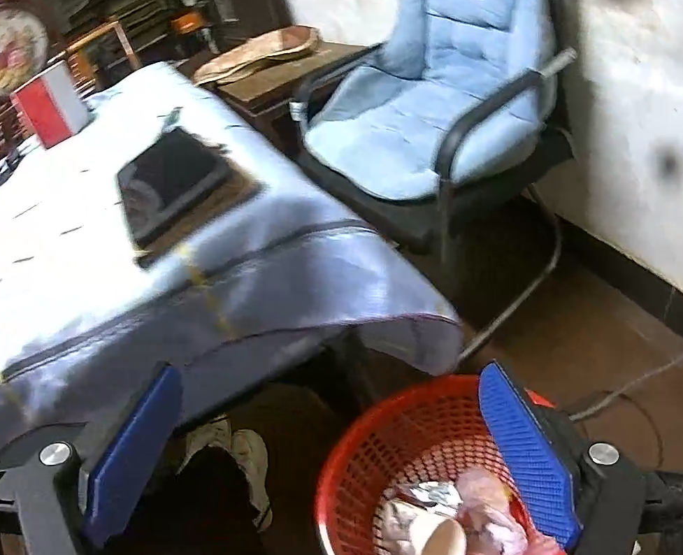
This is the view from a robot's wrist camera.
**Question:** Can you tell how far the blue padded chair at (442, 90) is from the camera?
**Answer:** roughly 0.92 meters

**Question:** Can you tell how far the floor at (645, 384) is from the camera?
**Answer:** roughly 0.77 meters

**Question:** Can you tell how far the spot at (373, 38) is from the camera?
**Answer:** roughly 1.32 meters

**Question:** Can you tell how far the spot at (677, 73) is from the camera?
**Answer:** roughly 0.52 meters

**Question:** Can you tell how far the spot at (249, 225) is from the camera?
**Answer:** roughly 0.24 meters

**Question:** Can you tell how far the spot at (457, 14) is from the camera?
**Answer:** roughly 0.78 meters

